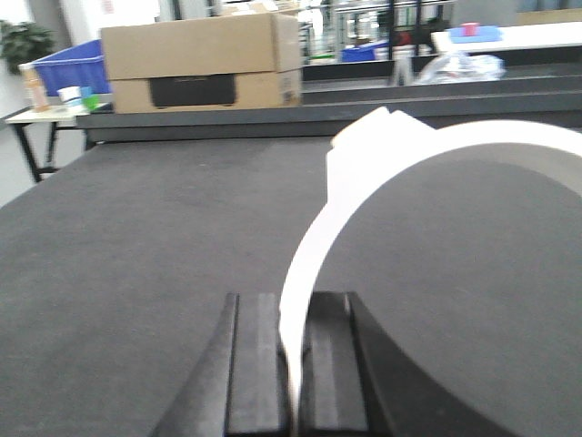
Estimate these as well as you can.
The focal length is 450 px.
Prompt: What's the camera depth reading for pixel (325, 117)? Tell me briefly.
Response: Its depth is about 110.4 cm.

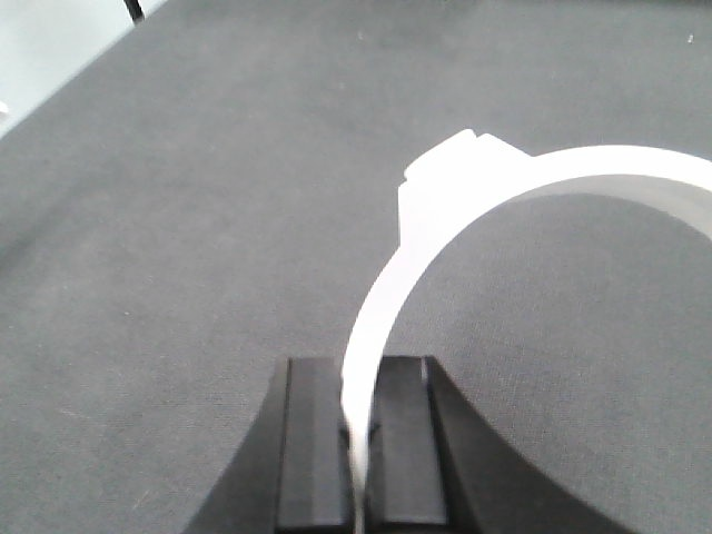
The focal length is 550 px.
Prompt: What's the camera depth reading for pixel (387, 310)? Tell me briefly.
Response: Its depth is about 10.8 cm.

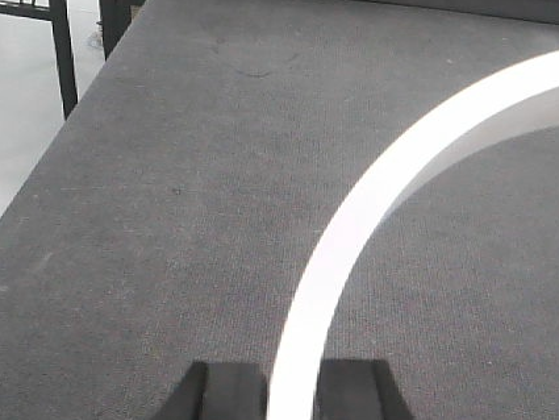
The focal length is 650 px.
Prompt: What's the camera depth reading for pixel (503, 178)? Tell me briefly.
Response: Its depth is about 63.3 cm.

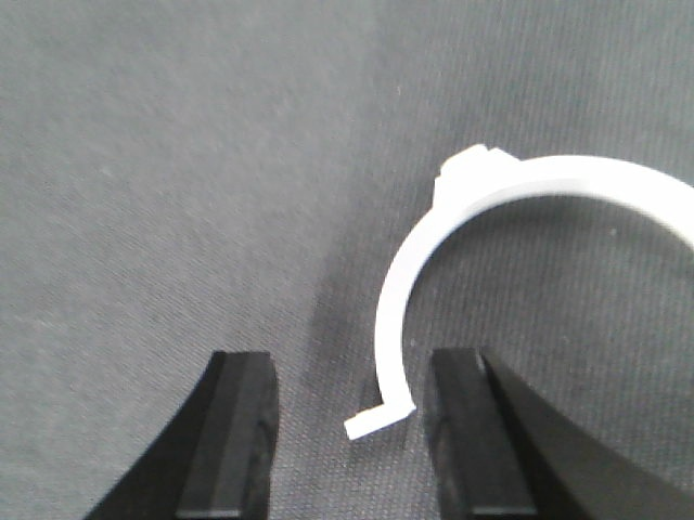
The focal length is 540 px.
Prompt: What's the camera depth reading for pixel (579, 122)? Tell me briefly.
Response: Its depth is about 19.6 cm.

